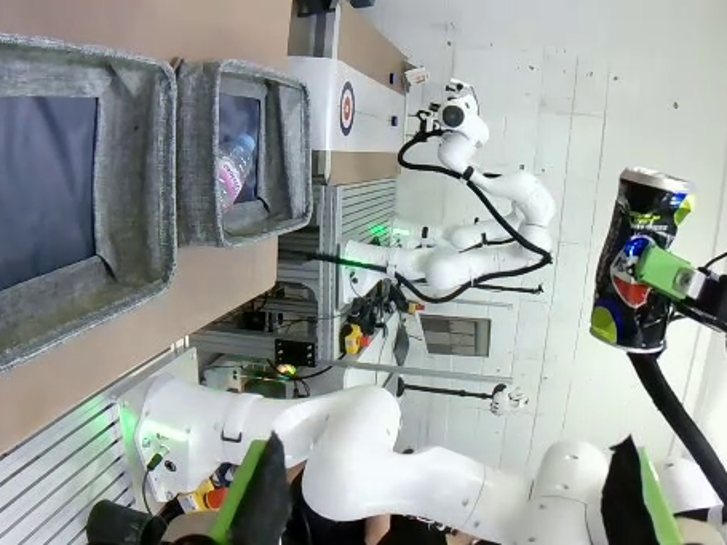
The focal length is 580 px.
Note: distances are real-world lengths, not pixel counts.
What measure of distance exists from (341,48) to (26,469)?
1541mm

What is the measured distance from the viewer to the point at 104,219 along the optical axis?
54.0 centimetres

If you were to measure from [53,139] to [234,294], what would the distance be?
44.0 centimetres

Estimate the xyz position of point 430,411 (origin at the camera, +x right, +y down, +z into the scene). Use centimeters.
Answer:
(41.5, 87.1, 355.5)

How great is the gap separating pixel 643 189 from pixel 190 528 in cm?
31.3

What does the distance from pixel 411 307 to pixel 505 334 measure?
2.439ft

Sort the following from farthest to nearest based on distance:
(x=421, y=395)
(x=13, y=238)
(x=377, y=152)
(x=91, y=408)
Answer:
(x=421, y=395) → (x=377, y=152) → (x=91, y=408) → (x=13, y=238)

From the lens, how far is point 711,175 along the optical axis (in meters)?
2.895

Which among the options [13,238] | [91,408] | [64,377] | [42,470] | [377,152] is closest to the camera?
[13,238]

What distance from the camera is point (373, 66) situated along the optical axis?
86.29 inches

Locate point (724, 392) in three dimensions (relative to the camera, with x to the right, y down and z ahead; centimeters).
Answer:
(190.1, 61.7, 260.7)

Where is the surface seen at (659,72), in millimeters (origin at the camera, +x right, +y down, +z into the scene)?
(1661, -1178, 2900)

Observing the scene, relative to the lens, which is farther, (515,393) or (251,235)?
(515,393)

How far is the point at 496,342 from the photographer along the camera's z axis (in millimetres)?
3343

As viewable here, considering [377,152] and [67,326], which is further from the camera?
[377,152]

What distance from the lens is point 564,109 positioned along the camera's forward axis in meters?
3.093

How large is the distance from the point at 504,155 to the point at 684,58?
1.239 metres

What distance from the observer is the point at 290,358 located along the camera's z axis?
204.3cm

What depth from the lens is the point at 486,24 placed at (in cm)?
312.9

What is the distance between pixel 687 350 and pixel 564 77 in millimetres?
1751

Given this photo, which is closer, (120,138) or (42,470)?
(120,138)

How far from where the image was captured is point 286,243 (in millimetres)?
1962

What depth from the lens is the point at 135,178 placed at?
543 mm
